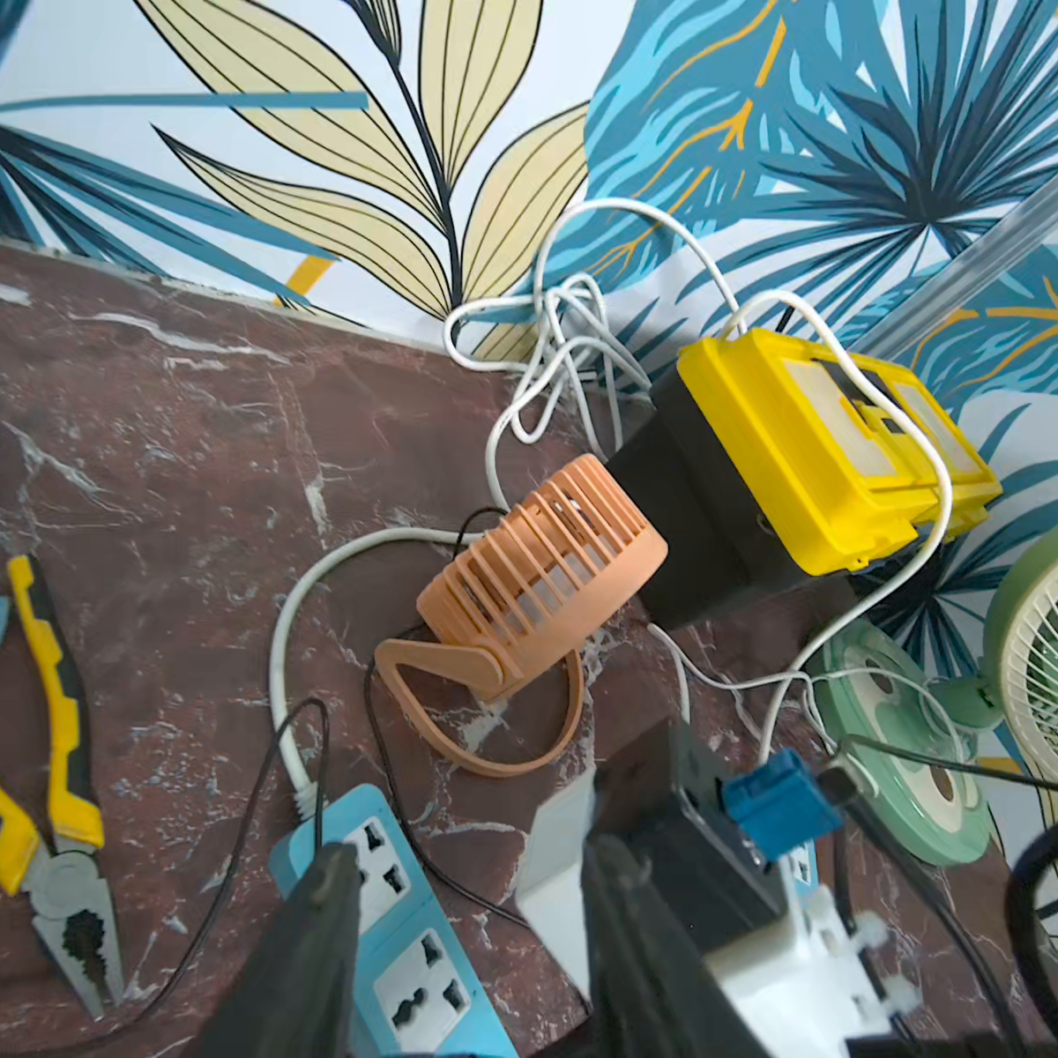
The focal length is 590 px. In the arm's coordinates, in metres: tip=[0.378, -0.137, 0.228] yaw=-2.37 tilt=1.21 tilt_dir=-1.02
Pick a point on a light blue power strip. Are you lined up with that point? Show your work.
Light blue power strip: at (420, 1001)
Spot straight below the gripper: (198, 972)
Error right in the image ≈ 0.085 m
Error up in the image ≈ -0.007 m
Image right, in the arm's axes = (cos(yaw), sin(yaw)) = (cos(-2.37), sin(-2.37)) = (-0.717, -0.697)
Image up, in the arm's axes = (-sin(yaw), cos(yaw)) = (0.697, -0.717)
Move = error right · image right + error up · image up = 0.085 · (-0.717, -0.697) + (-0.007) · (0.697, -0.717) = (-0.066, -0.054) m
New position = tip + move = (0.378, -0.137) + (-0.066, -0.054) = (0.312, -0.191) m
Distance to move = √((-0.066)² + (-0.054)²) = 0.085 m
Lined up (within 0.02 m)? 0.085 ≥ 0.02, so no
